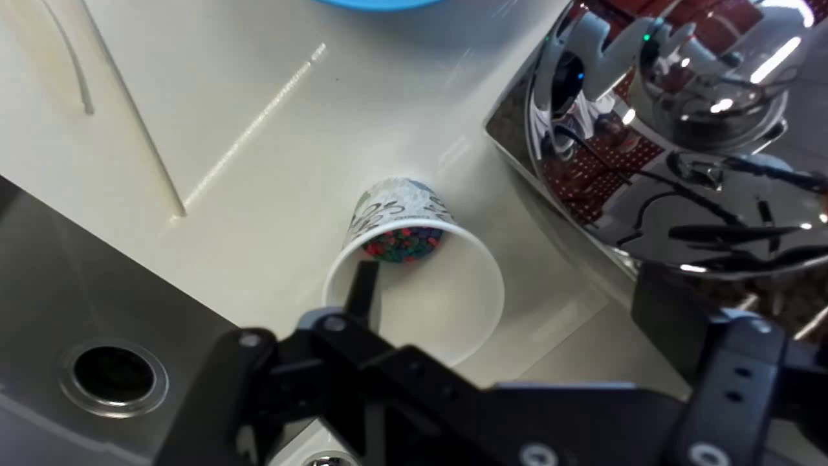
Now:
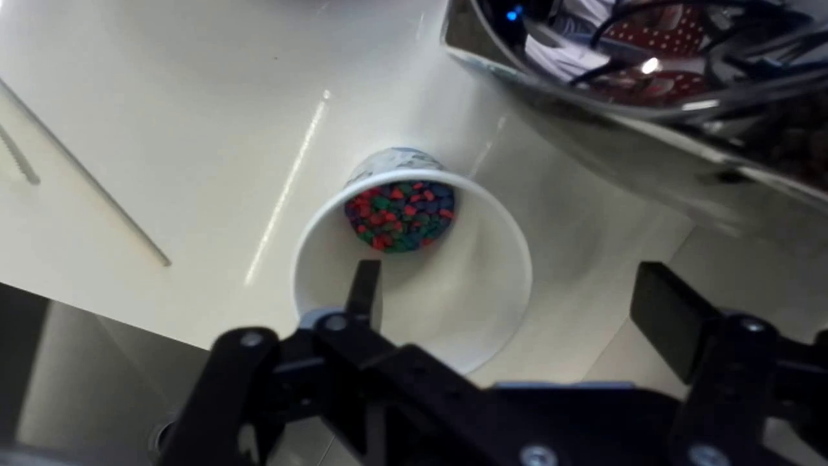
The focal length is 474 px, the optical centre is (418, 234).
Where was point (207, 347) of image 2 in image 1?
[191, 294]
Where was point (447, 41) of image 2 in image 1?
[487, 129]
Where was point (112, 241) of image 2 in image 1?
[140, 182]
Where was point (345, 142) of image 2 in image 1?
[370, 161]
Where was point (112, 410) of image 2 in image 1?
[40, 321]
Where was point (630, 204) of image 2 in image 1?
[571, 273]
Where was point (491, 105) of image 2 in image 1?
[493, 168]
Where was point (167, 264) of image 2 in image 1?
[182, 215]
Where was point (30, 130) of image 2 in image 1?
[103, 69]
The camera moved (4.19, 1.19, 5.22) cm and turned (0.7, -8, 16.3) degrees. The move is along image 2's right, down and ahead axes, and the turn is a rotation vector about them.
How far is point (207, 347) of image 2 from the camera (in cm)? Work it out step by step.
Match in image 1: (191, 294)
Lens distortion: small
Without the rotation = (191, 294) rotated by (-0.7, 8, -16.3) degrees = (291, 346)
Shift in x = 291 - 207 = 84 px
Pixels from centre = 291 - 418 = -127 px
Depth = (focal length * move right - pixels from centre * move ahead) / shift = (474 * 4.19 - (-127) * 5.22) / 84 = (1986.06 - (-662.94)) / 84 = 2649 / 84 = 31.5 cm
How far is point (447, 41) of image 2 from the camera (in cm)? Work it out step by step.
Match in image 1: (487, 129)
Lens distortion: small
Without the rotation = (487, 129) rotated by (-0.7, 8, -16.3) degrees = (523, 107)
Shift in x = 523 - 447 = 76 px
Pixels from centre = 523 - 418 = 105 px
Depth = (focal length * move right - pixels from centre * move ahead) / shift = (474 * 4.19 - 105 * 5.22) / 76 = (1986.06 - 548.1) / 76 = 1437.96 / 76 = 18.9 cm
